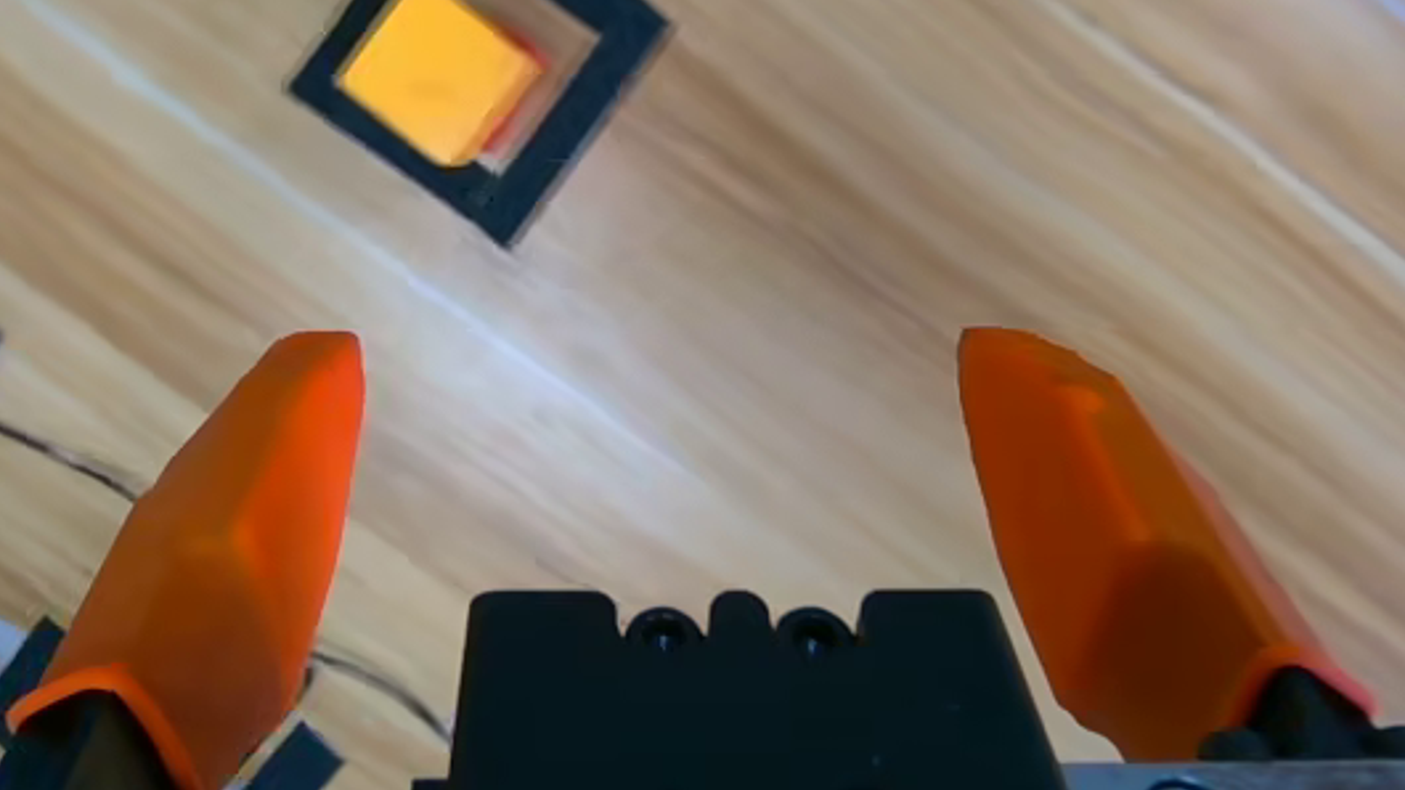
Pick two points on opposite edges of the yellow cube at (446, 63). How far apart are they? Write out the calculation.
Actual size ≈ 4.2 cm
Endpoints: (395, 131), (484, 16)
Size in the image = sqrt((484 - 395)^2 + (131 - 16)^2) = 145 px
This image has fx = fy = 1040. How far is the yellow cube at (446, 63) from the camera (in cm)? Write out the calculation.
Distance from the camera = focal length * actual size / size in the image = 1040 * 4.2 / 145 = 30.1 cm
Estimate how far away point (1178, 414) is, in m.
0.384
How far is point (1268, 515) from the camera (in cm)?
38.7
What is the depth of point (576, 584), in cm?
40.1
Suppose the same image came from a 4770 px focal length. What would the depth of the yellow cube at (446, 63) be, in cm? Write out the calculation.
Distance from the camera = focal length * actual size / size in the image = 4770 * 4.2 / 145 = 138.2 cm
